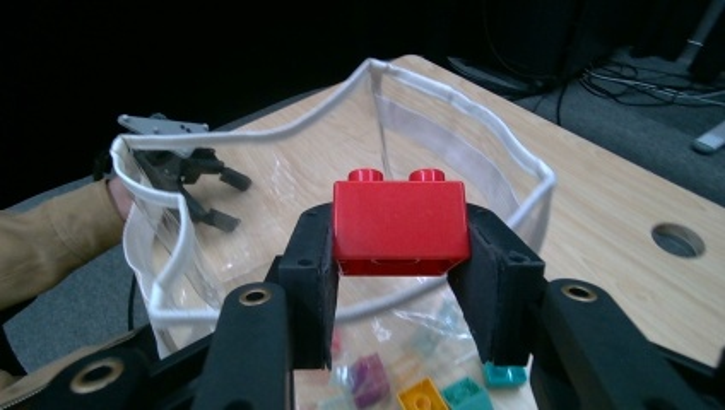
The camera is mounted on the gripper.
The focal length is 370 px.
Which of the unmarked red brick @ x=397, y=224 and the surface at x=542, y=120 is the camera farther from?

The surface at x=542, y=120 is the more distant one.

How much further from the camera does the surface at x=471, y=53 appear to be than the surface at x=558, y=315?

Something like 172.1 centimetres.

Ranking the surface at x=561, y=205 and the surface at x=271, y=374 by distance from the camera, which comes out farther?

The surface at x=561, y=205, by depth.

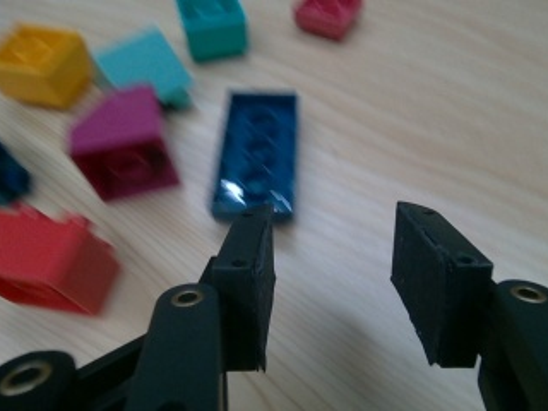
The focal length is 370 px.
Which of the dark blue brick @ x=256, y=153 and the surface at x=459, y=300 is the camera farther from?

The dark blue brick @ x=256, y=153 is the more distant one.

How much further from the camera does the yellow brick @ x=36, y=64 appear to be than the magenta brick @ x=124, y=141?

Something like 4.0 centimetres.

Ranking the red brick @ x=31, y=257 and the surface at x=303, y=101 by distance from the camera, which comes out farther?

The surface at x=303, y=101, by depth.

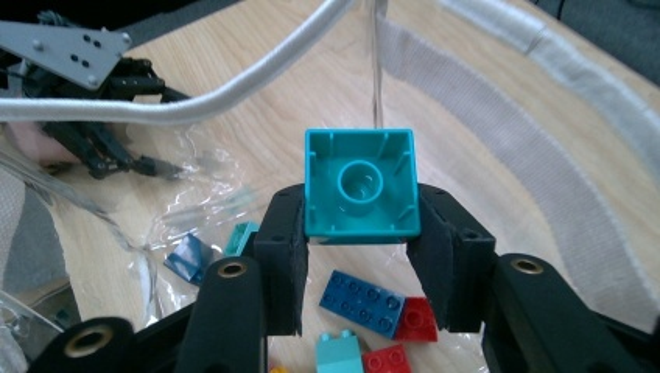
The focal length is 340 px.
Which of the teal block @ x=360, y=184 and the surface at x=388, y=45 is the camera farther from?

The surface at x=388, y=45 is the more distant one.

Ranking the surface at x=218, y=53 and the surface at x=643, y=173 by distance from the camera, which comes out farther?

The surface at x=218, y=53, by depth.

